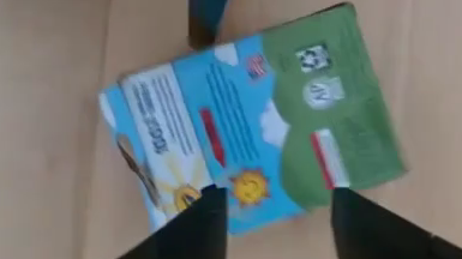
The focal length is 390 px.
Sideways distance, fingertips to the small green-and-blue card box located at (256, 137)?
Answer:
0.007 m left
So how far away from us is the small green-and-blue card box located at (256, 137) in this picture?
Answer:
0.150 m
